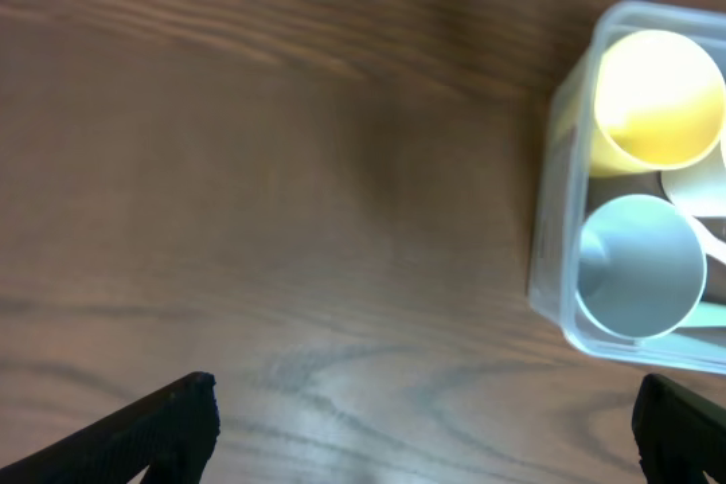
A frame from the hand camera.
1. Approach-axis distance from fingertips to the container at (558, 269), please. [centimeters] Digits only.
12.9
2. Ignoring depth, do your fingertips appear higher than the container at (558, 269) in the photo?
No
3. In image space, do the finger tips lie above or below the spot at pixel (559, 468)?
Above
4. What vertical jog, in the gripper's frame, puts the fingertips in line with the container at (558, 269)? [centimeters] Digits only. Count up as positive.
-4.1
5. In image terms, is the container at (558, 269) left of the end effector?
No
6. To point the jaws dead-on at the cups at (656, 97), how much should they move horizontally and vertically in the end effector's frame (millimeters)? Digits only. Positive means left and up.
(-142, 36)
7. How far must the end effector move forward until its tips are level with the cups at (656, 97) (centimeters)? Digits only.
20.2
